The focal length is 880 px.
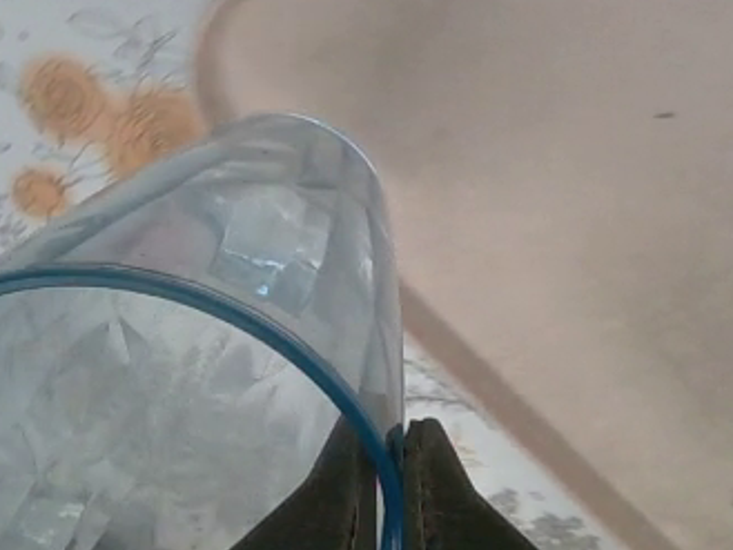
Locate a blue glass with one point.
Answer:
(114, 390)

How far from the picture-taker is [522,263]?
303mm

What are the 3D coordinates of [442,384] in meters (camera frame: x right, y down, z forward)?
(0.029, 0.041, 0.327)

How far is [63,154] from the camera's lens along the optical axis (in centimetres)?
33.6

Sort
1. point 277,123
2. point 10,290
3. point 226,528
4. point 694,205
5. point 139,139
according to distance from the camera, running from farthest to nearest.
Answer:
1. point 139,139
2. point 277,123
3. point 694,205
4. point 226,528
5. point 10,290

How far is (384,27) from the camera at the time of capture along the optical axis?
0.955 feet

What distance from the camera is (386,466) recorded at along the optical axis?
0.381ft

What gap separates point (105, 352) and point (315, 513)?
0.279 feet

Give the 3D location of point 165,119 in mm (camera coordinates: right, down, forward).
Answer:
(-72, -56, 322)

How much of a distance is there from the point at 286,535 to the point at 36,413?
3.38 inches

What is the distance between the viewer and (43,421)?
0.524 ft

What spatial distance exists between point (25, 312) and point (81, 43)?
0.192 meters

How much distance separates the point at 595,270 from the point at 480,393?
63 mm

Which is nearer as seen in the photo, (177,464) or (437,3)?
(177,464)

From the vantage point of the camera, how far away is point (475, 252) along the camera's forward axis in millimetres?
306

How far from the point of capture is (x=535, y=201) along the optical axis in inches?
11.63

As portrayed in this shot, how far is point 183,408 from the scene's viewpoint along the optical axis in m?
0.172

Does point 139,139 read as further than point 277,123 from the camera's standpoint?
Yes
